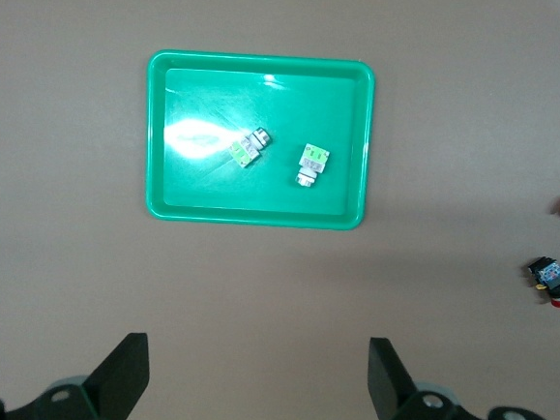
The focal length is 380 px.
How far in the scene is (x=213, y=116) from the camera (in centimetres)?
58.7

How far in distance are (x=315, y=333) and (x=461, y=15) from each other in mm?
551

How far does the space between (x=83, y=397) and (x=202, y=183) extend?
1.666 feet

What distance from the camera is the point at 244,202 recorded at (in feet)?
1.979

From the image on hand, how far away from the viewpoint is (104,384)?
0.114 m

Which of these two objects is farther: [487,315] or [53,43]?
[487,315]

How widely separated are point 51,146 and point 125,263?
0.712 feet

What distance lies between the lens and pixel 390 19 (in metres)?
0.570

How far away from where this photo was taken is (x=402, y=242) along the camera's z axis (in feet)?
2.005

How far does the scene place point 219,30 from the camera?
1.877 feet

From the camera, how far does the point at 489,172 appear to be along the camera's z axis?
59.8 cm

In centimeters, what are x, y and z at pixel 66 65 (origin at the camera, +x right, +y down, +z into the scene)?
(-32.8, -22.2, 57.7)

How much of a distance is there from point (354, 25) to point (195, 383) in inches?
25.11

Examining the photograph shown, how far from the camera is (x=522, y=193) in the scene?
0.603 metres

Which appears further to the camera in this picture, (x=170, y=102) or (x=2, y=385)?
(x=2, y=385)

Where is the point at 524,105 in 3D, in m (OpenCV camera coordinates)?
(0.385, -0.164, 0.586)

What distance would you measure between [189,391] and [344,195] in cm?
42.7

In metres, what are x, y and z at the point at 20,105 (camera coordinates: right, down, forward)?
(-0.403, -0.163, 0.584)

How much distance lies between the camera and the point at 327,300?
62.2 centimetres

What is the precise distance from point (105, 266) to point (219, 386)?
28.0cm
